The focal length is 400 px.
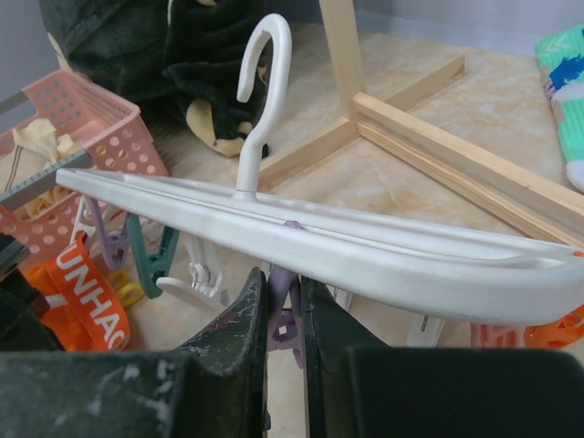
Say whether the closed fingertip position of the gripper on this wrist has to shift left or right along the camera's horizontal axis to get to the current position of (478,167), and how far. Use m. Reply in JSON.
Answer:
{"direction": "right", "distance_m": 0.129}

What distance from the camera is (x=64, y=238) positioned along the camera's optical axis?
0.390m

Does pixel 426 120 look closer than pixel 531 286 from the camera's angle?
No

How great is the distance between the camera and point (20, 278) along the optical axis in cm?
19.7

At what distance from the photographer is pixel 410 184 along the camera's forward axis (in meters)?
0.328

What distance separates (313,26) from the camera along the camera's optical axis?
64.8 cm

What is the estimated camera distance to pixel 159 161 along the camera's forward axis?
42.2 centimetres

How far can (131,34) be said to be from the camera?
1.365ft

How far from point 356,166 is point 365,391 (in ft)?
1.128

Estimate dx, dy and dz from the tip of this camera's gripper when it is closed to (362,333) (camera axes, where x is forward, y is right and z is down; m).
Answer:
(-0.064, 0.015, 0.003)

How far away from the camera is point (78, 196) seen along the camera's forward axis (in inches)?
15.06

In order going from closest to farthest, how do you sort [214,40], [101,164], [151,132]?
[101,164] < [214,40] < [151,132]

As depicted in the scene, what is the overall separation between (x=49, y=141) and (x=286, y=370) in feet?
1.430

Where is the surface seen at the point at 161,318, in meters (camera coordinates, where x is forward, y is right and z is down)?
(0.303, -0.100, 0.076)

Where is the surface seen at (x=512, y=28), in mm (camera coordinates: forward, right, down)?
(442, 253, -218)

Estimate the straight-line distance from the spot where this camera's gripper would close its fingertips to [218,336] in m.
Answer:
0.067

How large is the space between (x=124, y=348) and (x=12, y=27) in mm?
562

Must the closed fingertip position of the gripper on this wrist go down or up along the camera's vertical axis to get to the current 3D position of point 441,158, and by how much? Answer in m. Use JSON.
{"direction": "up", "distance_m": 0.069}

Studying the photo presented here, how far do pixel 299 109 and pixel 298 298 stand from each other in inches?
14.91

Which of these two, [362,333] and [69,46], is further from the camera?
[69,46]

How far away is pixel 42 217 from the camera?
0.368 metres

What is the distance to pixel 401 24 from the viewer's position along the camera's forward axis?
55.5cm

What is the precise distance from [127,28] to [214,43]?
9.1 cm

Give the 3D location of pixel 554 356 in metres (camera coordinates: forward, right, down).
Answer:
(0.034, 0.023, 0.012)

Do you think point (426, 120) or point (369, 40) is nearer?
point (426, 120)

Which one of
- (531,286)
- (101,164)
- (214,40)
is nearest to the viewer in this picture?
(531,286)
